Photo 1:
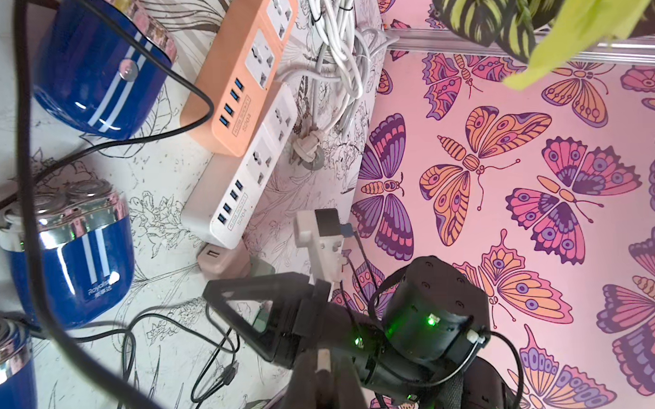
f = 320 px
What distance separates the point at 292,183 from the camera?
17.1 in
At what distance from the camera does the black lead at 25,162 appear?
6.2 in
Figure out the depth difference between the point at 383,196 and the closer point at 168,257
19.9 in
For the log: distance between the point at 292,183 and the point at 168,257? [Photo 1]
8.0 in
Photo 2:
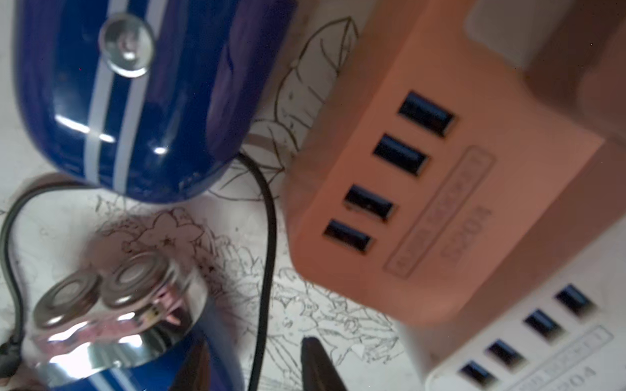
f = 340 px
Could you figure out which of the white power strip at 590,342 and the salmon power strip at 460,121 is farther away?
The white power strip
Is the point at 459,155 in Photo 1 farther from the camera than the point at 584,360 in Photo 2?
Yes
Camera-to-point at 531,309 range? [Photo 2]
4.0 in
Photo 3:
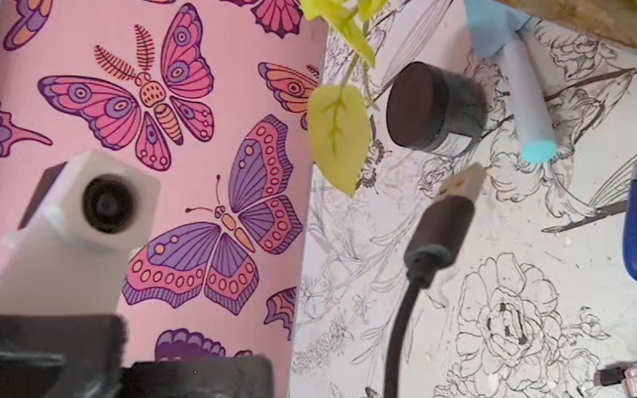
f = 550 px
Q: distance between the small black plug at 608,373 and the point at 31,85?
26.4 in
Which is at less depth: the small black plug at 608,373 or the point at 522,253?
The small black plug at 608,373
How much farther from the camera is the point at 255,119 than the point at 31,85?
4.7 in
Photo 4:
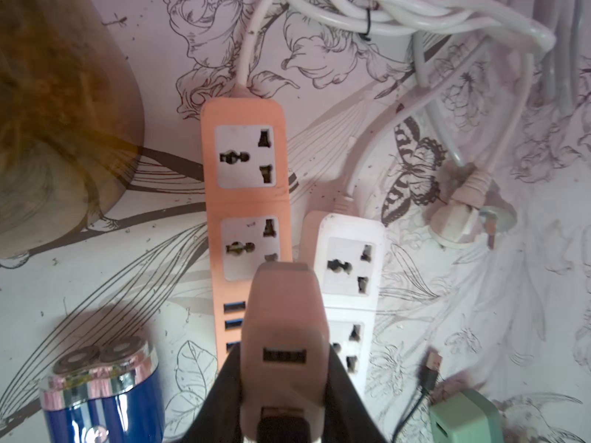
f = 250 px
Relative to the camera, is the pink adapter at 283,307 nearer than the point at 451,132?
Yes
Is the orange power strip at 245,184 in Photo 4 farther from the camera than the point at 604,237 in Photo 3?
No
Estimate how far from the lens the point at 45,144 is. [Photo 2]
2.6 in
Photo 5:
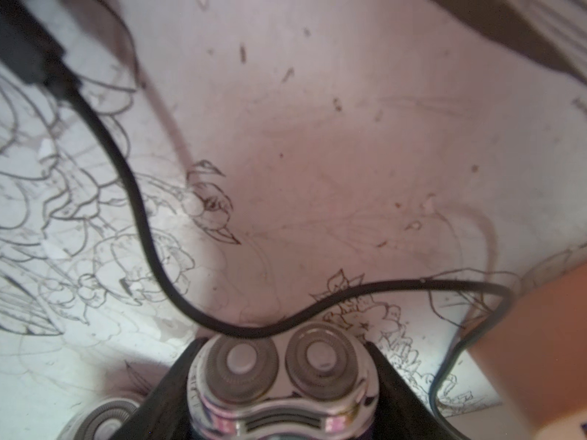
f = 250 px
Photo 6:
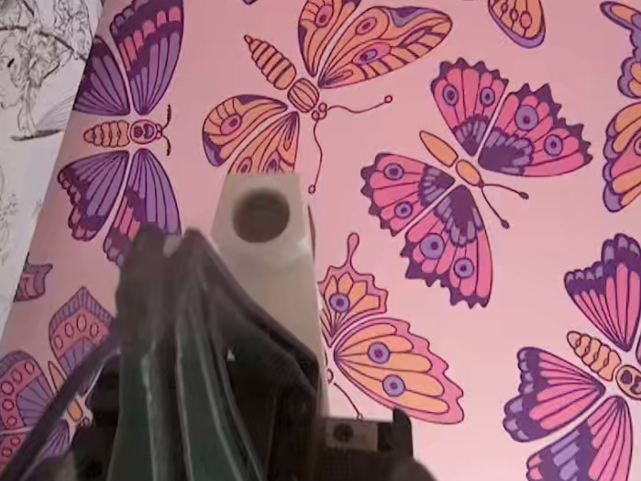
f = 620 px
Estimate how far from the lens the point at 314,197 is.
26.1 in
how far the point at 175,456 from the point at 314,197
20.8 in
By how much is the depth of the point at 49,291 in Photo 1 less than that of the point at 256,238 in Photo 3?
25.8 in
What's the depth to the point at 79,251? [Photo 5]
2.9 in
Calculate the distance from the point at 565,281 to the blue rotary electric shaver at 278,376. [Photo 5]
3.8 in
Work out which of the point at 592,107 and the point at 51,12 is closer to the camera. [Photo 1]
The point at 51,12
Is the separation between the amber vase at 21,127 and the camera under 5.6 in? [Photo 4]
Yes
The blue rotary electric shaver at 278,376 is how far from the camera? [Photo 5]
2.6 in
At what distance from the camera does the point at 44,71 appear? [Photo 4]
3.0 in
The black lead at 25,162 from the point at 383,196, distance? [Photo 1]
26.4 in
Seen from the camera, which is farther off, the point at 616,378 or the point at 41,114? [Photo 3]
The point at 41,114
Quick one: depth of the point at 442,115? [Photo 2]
3.1 in
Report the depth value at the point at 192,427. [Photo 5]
2.7 in
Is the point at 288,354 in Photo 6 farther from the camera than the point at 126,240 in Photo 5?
Yes
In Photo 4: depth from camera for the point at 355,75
7.4 in
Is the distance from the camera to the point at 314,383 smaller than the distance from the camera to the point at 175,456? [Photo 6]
No
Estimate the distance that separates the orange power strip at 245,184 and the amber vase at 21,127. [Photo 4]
3.5 in
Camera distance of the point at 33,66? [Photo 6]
20.4 in
